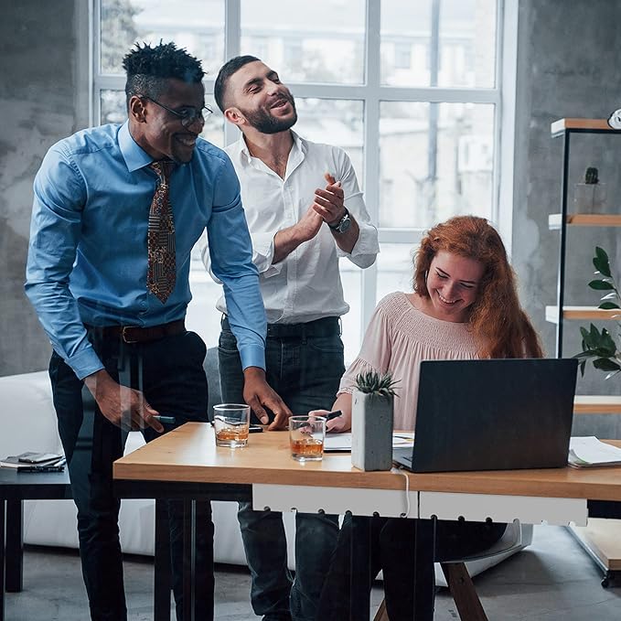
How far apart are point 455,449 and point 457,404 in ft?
0.27

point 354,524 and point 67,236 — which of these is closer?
point 354,524

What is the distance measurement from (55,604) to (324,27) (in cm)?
314

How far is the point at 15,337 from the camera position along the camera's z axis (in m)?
4.46

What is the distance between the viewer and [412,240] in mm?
4785

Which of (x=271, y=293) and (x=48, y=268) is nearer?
(x=48, y=268)

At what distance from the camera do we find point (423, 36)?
15.6 feet

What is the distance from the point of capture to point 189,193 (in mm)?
2230

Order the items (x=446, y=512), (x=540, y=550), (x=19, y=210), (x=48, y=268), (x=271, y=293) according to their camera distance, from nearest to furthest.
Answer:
(x=446, y=512)
(x=48, y=268)
(x=271, y=293)
(x=540, y=550)
(x=19, y=210)

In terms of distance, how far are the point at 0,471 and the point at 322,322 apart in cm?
96

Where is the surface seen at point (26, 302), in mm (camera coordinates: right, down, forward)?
(-1366, -40, 4473)

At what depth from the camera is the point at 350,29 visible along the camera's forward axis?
15.5 feet

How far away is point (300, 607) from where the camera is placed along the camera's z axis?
2.40 metres

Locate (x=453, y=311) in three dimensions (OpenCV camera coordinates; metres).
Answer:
(0.35, 0.00, 2.26)

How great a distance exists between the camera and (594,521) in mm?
3416

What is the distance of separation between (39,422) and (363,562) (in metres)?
1.69

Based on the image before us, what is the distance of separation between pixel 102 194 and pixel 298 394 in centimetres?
82

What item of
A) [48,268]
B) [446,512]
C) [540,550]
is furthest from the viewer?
[540,550]

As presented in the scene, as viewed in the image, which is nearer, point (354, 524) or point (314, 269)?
point (354, 524)

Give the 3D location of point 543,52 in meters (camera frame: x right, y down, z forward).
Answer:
(1.14, -1.26, 4.55)

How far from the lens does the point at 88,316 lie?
84.7 inches

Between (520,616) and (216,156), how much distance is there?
1.46 m

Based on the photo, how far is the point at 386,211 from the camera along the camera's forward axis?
189 inches
